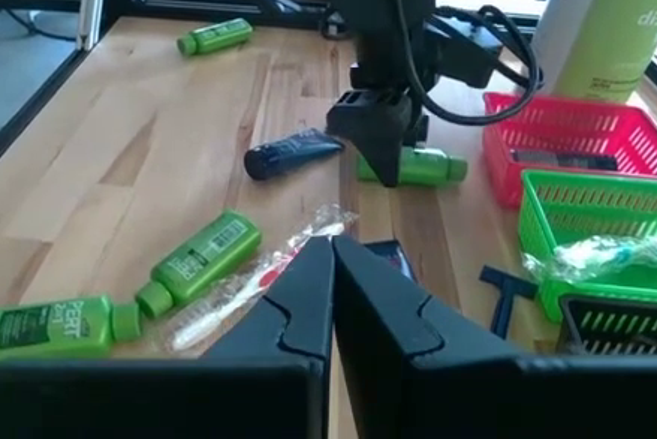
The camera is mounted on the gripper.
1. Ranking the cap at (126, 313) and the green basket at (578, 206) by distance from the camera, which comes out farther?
the green basket
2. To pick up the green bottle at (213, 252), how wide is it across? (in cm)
3.5 cm
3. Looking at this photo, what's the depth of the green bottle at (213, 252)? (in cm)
34.1 cm
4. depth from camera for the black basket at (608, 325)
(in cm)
29.6 cm
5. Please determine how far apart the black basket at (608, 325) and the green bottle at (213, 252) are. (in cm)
25.7 cm
